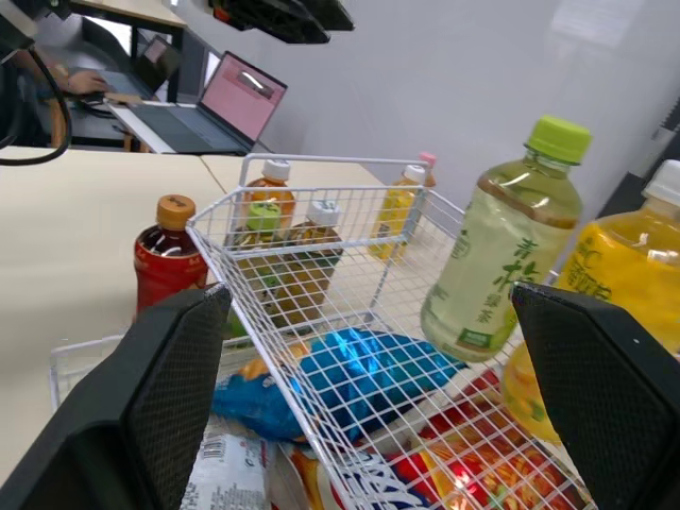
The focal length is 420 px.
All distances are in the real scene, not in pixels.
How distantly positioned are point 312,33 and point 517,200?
0.591 ft

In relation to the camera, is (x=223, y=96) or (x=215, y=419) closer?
(x=215, y=419)

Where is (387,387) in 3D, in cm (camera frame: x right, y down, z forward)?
(3.3, 9.7, 30.8)

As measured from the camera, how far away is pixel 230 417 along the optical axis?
0.311 metres

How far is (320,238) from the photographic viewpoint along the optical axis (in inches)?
15.95

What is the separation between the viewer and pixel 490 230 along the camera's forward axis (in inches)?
8.84

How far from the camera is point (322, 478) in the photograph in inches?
10.72

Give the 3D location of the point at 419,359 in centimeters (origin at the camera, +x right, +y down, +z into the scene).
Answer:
(6.0, 8.0, 32.3)

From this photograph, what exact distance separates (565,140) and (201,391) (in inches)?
8.23

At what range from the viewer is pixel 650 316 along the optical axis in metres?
0.177

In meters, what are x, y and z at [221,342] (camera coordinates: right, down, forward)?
(-0.028, 0.020, 0.096)

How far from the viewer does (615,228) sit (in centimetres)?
18.7

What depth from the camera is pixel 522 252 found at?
0.716 ft

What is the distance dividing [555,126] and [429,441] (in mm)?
209

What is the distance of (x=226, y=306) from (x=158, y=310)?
2.5cm

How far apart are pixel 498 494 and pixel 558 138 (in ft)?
0.660

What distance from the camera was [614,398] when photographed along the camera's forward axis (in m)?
0.067

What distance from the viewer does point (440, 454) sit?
26.5cm

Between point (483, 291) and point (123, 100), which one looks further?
point (123, 100)

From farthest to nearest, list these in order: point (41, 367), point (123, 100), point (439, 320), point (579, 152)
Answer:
point (123, 100) → point (41, 367) → point (439, 320) → point (579, 152)

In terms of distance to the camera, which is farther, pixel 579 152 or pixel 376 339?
pixel 376 339

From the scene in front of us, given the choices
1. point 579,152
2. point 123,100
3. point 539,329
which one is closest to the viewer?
point 539,329
